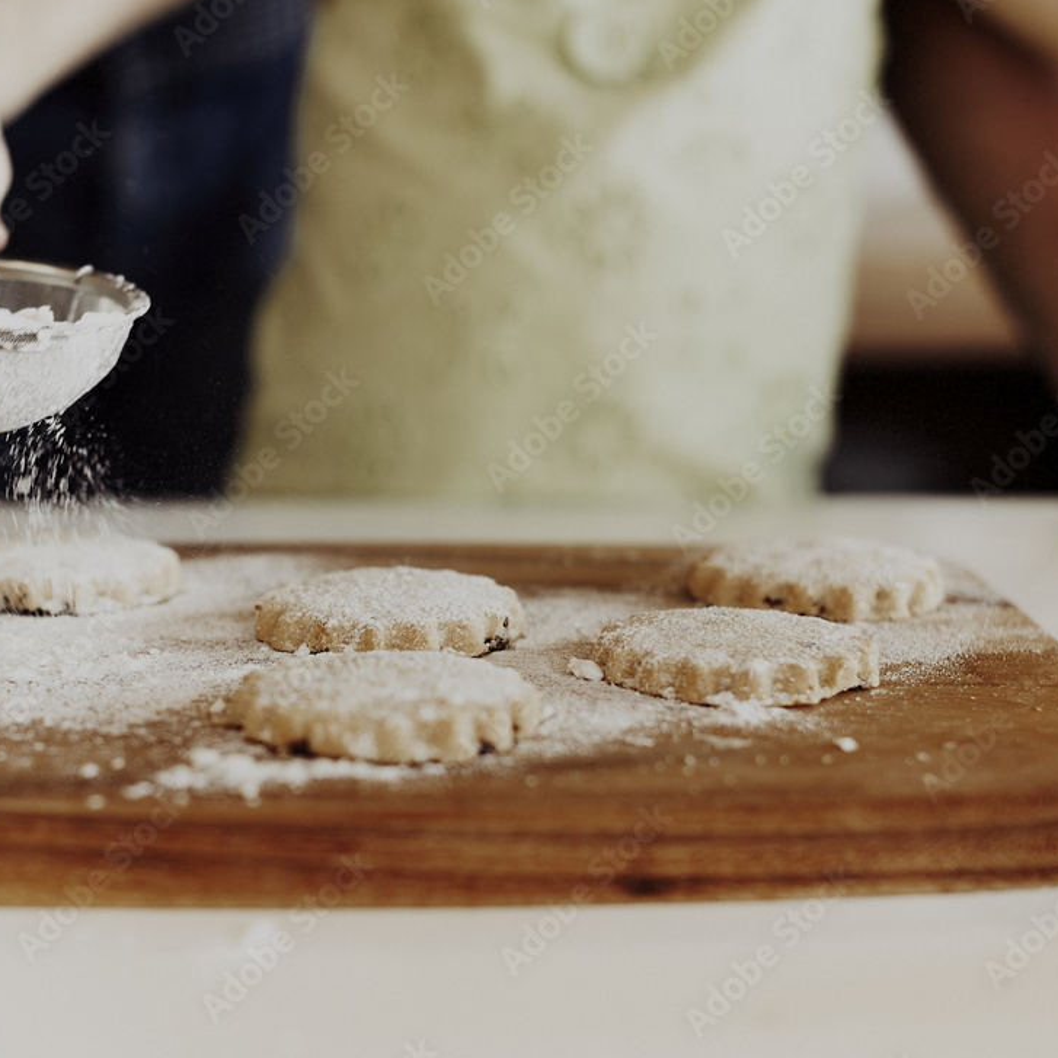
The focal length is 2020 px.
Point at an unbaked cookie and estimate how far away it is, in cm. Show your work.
Pixel: (387, 705)
Endpoints: (230, 702), (542, 708)
Apparent span = sqrt((542 - 230)**2 + (708 - 702)**2) = 312 px
True span ~ 7.0 cm
Distance from the camera = focal length * true span / apparent span = 2020 * 7.0 / 312 = 45.3 cm
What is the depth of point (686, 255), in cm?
73.9
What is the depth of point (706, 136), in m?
0.729
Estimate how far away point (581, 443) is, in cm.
75.4
